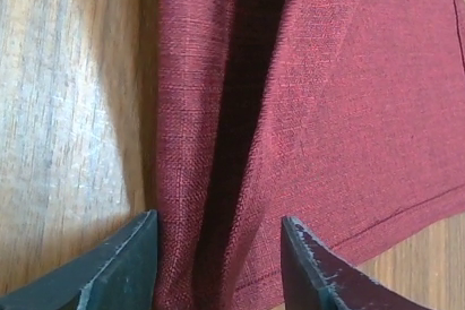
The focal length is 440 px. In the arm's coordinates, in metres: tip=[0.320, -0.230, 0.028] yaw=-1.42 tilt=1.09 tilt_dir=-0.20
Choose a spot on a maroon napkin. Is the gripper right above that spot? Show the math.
Maroon napkin: at (387, 151)
Going straight down, the gripper lands at: (209, 226)
Gap right in the picture ≈ 0.116 m
Gap up in the picture ≈ 0.038 m
Picture right, in the arm's axes = (cos(yaw), sin(yaw)) = (cos(-1.42), sin(-1.42)) = (0.150, -0.989)
Picture up, in the arm's axes = (-sin(yaw), cos(yaw)) = (0.989, 0.150)
Move = gap right × picture right + gap up × picture up = 0.116 × (0.150, -0.989) + 0.038 × (0.989, 0.150) = (0.055, -0.109) m
Target = tip + move = (0.320, -0.230) + (0.055, -0.109) = (0.375, -0.339) m
Length of the move = √(0.055² + (-0.109)²) = 0.122 m
Lined up (within 0.02 m)? 0.122 ≥ 0.02, so no
